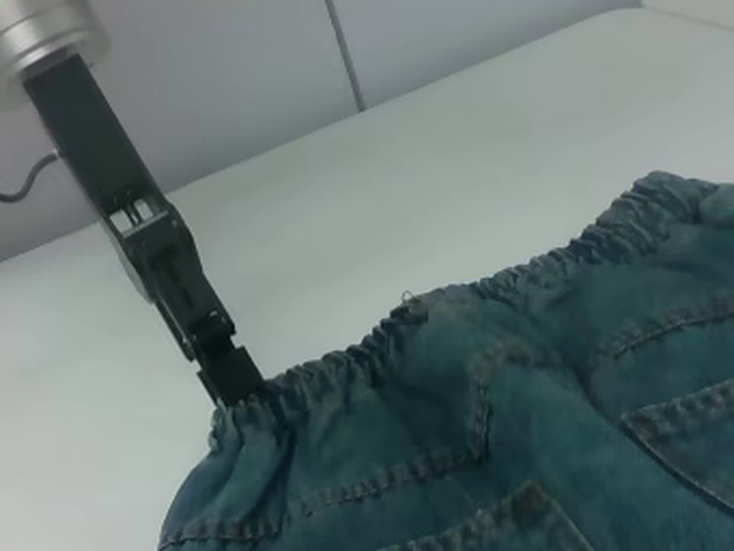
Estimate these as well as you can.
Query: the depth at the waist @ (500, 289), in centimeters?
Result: Approximately 54.1 cm
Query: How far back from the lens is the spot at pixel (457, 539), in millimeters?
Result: Approximately 415 mm
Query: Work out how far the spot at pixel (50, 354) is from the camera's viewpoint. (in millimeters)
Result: Approximately 697 mm
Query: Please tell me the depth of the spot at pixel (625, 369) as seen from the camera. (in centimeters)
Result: Approximately 47.4 cm
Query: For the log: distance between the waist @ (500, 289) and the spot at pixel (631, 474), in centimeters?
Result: Approximately 15.2 cm
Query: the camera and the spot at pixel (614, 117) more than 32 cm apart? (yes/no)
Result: Yes
